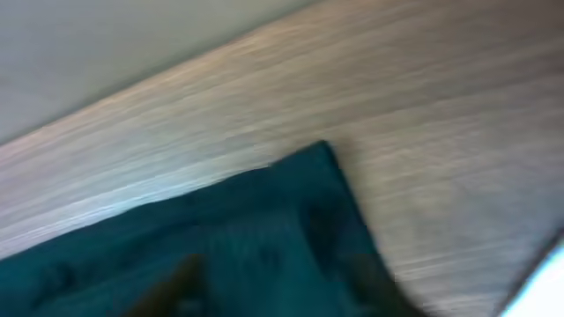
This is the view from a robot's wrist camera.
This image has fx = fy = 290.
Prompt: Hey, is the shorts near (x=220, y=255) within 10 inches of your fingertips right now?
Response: Yep.

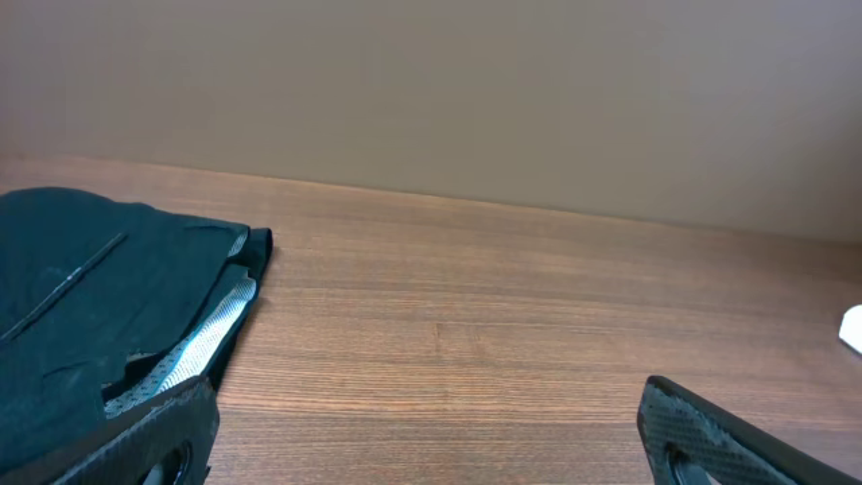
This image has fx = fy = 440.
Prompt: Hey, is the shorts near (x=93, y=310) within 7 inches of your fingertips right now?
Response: Nope.

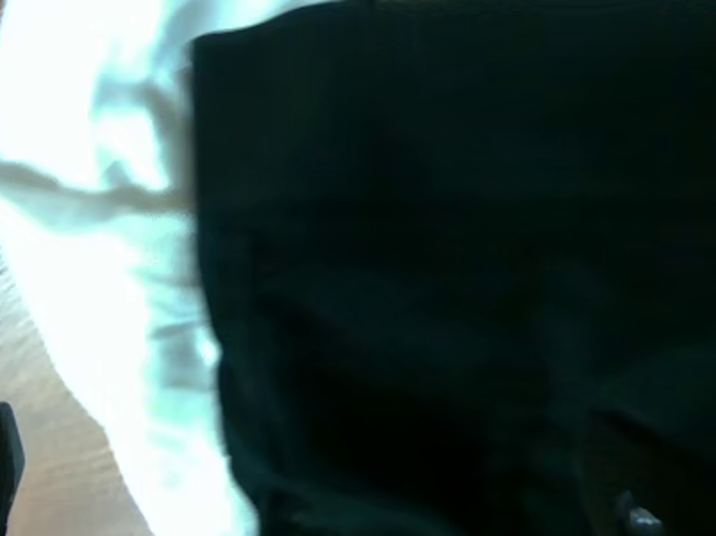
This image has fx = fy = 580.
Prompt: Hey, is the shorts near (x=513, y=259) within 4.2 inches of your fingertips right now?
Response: Yep.

